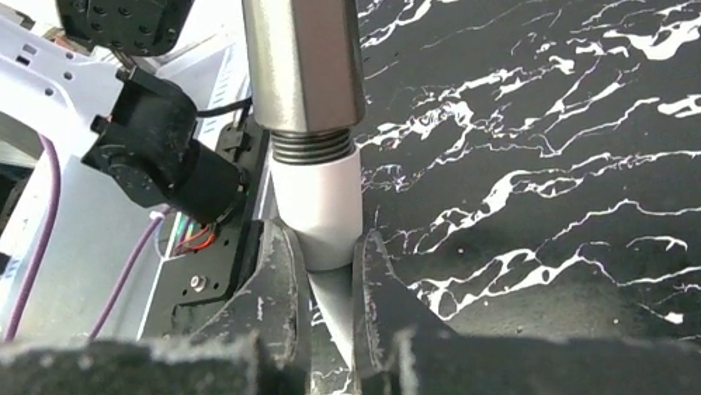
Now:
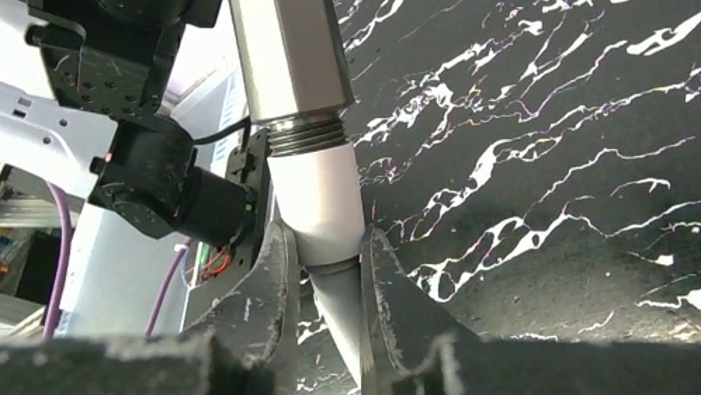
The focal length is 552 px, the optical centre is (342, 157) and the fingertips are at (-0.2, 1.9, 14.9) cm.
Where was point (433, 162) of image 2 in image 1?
[445, 179]
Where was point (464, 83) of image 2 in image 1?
[486, 106]
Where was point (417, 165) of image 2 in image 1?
[428, 178]
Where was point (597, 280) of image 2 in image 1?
[604, 325]
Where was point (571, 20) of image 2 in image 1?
[604, 66]
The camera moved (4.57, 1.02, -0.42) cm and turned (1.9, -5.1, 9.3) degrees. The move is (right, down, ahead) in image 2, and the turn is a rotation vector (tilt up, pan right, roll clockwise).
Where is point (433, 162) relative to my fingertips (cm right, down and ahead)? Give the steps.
Match in image 1: (445, 179)
Lens distortion: small
With the camera's turn undone = (445, 179) rotated by (-1.9, 5.1, -9.3) degrees = (501, 177)
Disparity in x = 501 - 433 = 68 px
Pixels from centre = 501 - 342 = 159 px
Depth = (focal length · move right - pixels from centre · move ahead) / disparity = (552 · 4.57 - 159 · (-0.42)) / 68 = (2522.64 - (-66.78)) / 68 = 2589.42 / 68 = 38.1 cm
Right of the camera = (x - centre x) · depth / focal length = (433 - 342) · 38.1 / 552 = 6.3 cm
Down from the camera = (y - centre y) · depth / focal length = (162 - 157) · 38.1 / 552 = 0.3 cm
Offset = (right, down, depth) - fingertips = (6.3, 0.3, 38.1) - (-0.2, 1.9, 14.9) = (6.5, -1.6, 23.2) cm
If I closed now, would that point be between the fingertips? no
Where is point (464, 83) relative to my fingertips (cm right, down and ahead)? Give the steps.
Match in image 1: (486, 106)
Lens distortion: small
With the camera's turn undone = (486, 106) rotated by (-1.9, 5.1, -9.3) degrees = (530, 96)
Disparity in x = 530 - 464 = 66 px
Pixels from centre = 530 - 342 = 188 px
Depth = (focal length · move right - pixels from centre · move ahead) / disparity = (552 · 4.57 - 188 · (-0.42)) / 66 = (2522.64 - (-78.96)) / 66 = 2601.6 / 66 = 39.4 cm
Right of the camera = (x - centre x) · depth / focal length = (464 - 342) · 39.4 / 552 = 8.7 cm
Down from the camera = (y - centre y) · depth / focal length = (83 - 157) · 39.4 / 552 = -5.3 cm
Offset = (right, down, depth) - fingertips = (8.7, -5.3, 39.4) - (-0.2, 1.9, 14.9) = (8.9, -7.2, 24.5) cm
If I closed now, would that point be between the fingertips? no
